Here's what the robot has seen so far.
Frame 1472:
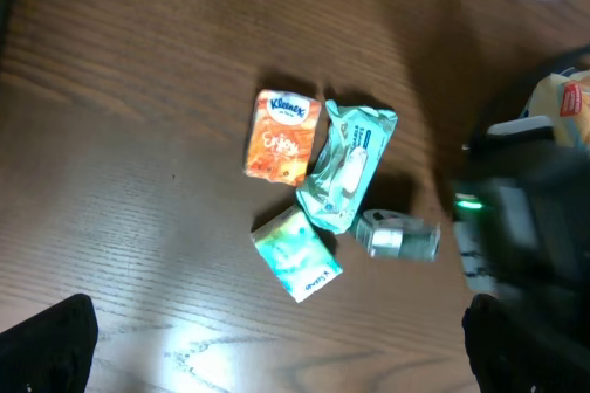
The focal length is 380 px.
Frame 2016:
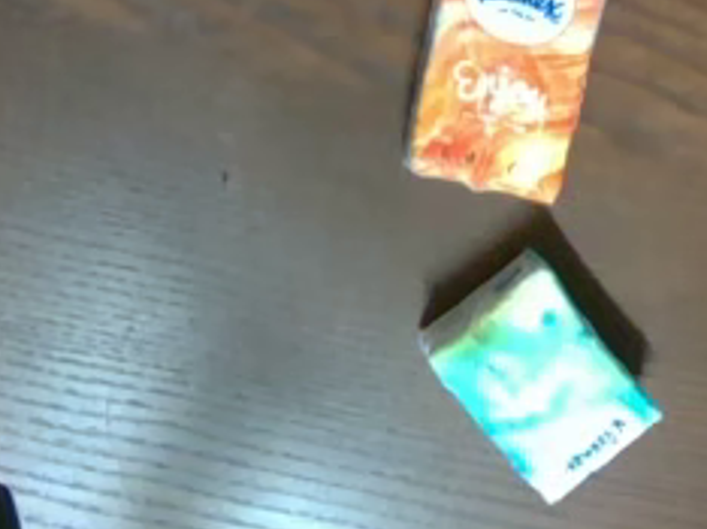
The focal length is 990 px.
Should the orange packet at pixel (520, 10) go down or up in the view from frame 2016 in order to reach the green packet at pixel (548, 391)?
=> Down
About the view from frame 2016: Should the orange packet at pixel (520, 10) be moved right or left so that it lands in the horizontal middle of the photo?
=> Left
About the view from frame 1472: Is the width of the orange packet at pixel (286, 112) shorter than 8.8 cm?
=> Yep
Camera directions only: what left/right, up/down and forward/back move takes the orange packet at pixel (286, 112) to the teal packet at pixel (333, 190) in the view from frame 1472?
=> Right by 4.1 cm, then down by 6.4 cm, then forward by 1.6 cm
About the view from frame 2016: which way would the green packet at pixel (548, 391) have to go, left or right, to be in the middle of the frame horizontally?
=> Left
